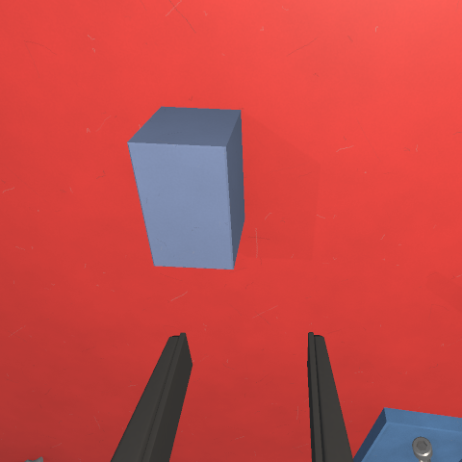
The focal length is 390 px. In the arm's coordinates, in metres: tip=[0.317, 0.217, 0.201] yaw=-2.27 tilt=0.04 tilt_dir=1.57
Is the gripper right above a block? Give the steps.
Block: pixel (191, 186)
Where the gripper would land: (275, 154)
Gap right in the picture ≈ -0.029 m
Gap up in the picture ≈ 0.005 m, ignoring height (the point only appears below the landing spot because of the viewpoint)
Picture right, in the arm's axes = (cos(yaw), sin(yaw)) = (cos(-2.27), sin(-2.27)) = (-0.644, -0.765)
Picture up, in the arm's axes = (-sin(yaw), cos(yaw)) = (0.765, -0.644)
Move = gap right × picture right + gap up × picture up = -0.029 × (-0.644, -0.765) + 0.005 × (0.765, -0.644) = (0.023, 0.019) m
New position = tip + move = (0.317, 0.217) + (0.023, 0.019) = (0.340, 0.236) m
Distance to move = √(0.023² + 0.019²) = 0.030 m
Lined up (within 0.02 m)? 0.030 ≥ 0.02, so no
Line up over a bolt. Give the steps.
Bolt: pixel (423, 449)
Where the gripper would land: (275, 154)
Gap right in the picture ≈ 0.116 m
Gap up in the picture ≈ -0.256 m
Picture right, in the arm's axes = (cos(yaw), sin(yaw)) = (cos(-2.27), sin(-2.27)) = (-0.644, -0.765)
Picture up, in the arm's axes = (-sin(yaw), cos(yaw)) = (0.765, -0.644)
Move = gap right × picture right + gap up × picture up = 0.116 × (-0.644, -0.765) + (-0.256) × (0.765, -0.644) = (-0.271, 0.076) m
New position = tip + move = (0.317, 0.217) + (-0.271, 0.076) = (0.046, 0.293) m
Distance to move = √((-0.271)² + 0.076²) = 0.281 m
Lined up before the move (within 0.02 m)? 0.281 ≥ 0.02, so no
